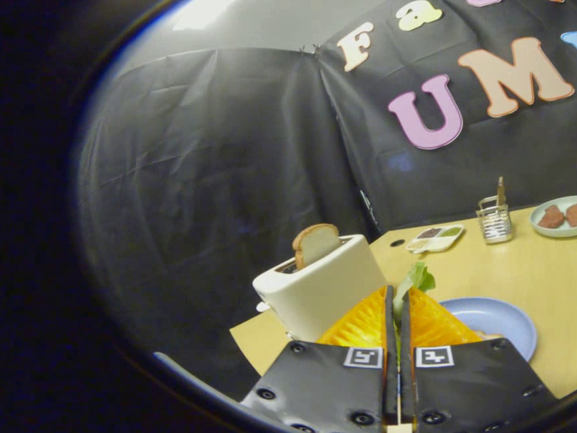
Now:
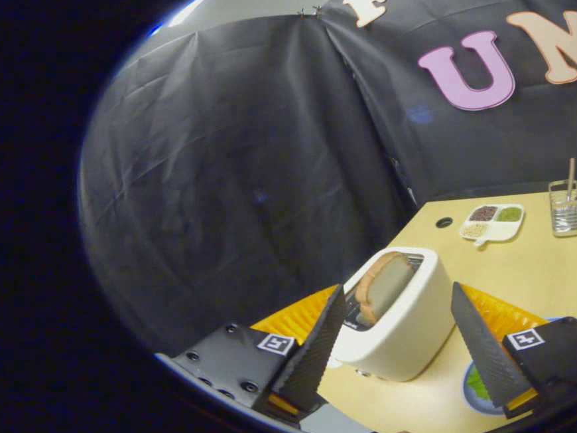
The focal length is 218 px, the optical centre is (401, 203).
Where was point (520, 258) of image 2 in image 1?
[451, 262]
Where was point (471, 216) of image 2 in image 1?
[419, 236]
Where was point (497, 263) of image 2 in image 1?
[430, 266]
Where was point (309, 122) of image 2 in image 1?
[294, 151]
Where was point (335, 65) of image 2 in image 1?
[322, 105]
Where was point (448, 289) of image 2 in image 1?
[368, 266]
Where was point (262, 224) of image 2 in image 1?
[242, 227]
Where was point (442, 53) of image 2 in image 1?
[406, 98]
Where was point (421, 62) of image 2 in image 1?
[390, 107]
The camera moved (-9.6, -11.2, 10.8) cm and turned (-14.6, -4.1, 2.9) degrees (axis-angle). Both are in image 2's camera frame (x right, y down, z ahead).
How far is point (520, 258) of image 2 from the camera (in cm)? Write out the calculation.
Match in image 1: (451, 262)
Lens distortion: too large to triangulate
Depth by eye ≈ 41.3 cm
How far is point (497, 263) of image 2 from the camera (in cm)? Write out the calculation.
Match in image 1: (430, 266)
Lens distortion: too large to triangulate
Depth by eye ≈ 43.4 cm
